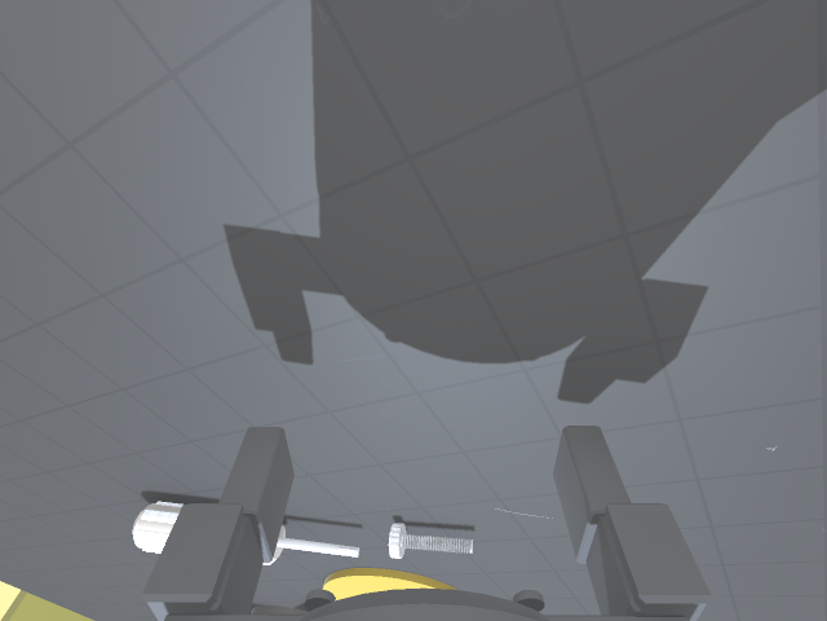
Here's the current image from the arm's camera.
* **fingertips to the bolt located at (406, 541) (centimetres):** 10.4
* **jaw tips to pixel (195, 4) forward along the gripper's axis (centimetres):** 1.3
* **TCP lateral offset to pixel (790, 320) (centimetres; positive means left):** -8.7
